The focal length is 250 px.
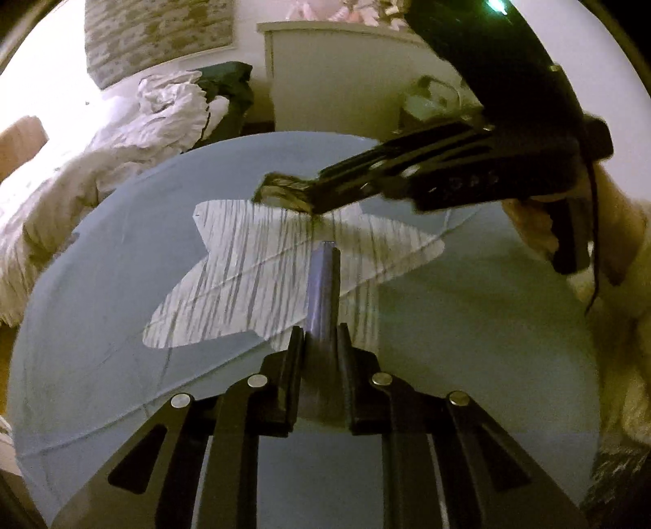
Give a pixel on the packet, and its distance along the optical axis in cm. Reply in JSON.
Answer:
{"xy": [281, 193], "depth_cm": 14.9}

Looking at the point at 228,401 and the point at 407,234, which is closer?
the point at 228,401

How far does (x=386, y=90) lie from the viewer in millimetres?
544

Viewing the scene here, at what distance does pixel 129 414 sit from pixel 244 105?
158.1cm

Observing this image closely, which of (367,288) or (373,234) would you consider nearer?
(367,288)

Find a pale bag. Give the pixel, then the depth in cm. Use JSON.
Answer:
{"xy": [427, 106], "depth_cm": 44.2}

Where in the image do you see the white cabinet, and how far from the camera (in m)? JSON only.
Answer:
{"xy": [334, 77], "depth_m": 0.512}

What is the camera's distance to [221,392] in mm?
116

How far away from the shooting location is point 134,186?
9.24 inches

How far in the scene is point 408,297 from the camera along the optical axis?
16.0cm

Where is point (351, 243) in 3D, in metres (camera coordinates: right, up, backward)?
(0.024, 0.022, -0.188)

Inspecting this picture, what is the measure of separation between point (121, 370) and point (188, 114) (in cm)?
93.2

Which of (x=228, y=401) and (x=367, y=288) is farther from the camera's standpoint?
(x=367, y=288)

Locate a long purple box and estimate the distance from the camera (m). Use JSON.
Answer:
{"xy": [322, 285], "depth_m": 0.133}

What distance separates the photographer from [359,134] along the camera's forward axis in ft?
2.161

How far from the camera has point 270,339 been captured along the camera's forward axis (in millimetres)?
139

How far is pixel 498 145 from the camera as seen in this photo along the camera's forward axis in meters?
0.068

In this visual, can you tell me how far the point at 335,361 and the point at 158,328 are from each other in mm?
114

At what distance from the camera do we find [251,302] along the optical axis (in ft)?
0.503

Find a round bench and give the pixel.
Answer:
[102,265]

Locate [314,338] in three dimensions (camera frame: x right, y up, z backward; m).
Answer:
(-0.002, -0.032, -0.118)

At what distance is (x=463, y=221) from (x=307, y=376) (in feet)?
0.677
